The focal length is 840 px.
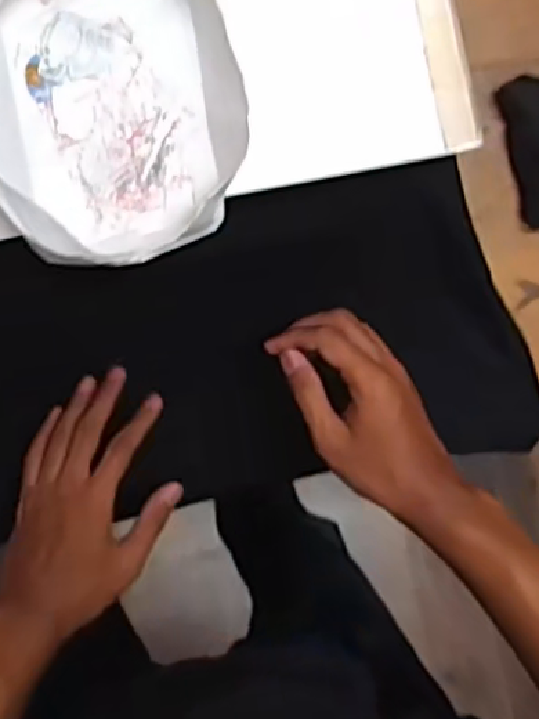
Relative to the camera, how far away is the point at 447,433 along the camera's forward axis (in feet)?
2.513

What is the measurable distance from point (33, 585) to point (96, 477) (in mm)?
81

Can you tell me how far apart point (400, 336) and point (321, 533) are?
46.1 centimetres

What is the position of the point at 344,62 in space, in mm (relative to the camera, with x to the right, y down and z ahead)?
(51, -198, 547)

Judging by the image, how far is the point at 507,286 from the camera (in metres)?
0.742

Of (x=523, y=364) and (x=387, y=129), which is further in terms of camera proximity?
(x=523, y=364)

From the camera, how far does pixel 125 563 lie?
2.011ft

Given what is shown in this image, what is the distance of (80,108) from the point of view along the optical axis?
50.2 centimetres

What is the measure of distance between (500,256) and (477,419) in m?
0.139

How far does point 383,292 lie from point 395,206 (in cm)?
7.7

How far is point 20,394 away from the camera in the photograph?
0.722 m

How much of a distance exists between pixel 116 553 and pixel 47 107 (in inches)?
12.32

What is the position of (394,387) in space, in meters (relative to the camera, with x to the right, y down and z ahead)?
(0.078, 0.015, 0.573)

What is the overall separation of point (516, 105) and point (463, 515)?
35.3cm

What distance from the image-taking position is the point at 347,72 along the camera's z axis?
21.60 inches

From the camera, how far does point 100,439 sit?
620 millimetres

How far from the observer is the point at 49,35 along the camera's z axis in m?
0.493

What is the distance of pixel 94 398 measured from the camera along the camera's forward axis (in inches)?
24.91

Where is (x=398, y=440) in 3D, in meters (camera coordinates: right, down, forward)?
(0.079, 0.047, 0.568)

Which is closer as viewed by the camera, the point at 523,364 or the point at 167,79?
the point at 167,79
